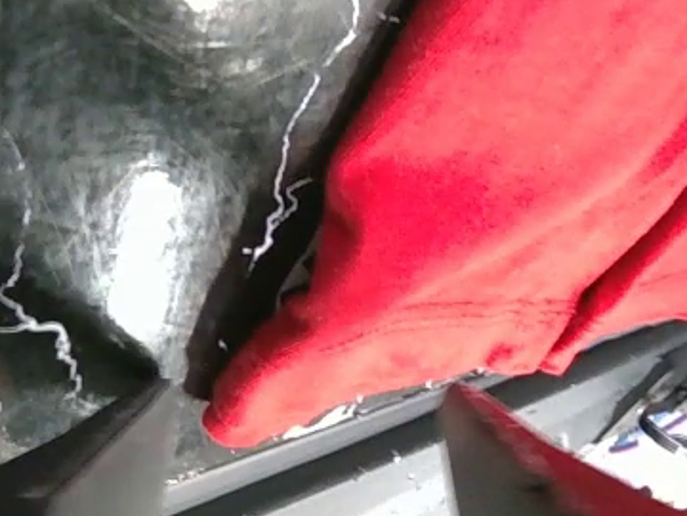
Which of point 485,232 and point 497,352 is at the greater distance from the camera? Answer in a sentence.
Point 497,352, it's more distant.

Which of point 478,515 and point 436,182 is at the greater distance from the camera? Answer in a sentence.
Point 436,182, it's more distant.

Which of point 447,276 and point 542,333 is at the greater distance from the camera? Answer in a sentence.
Point 542,333, it's more distant.

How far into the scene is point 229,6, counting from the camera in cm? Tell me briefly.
9.6 cm from the camera.

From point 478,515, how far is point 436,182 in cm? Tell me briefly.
Roughly 6.0 cm in a straight line.

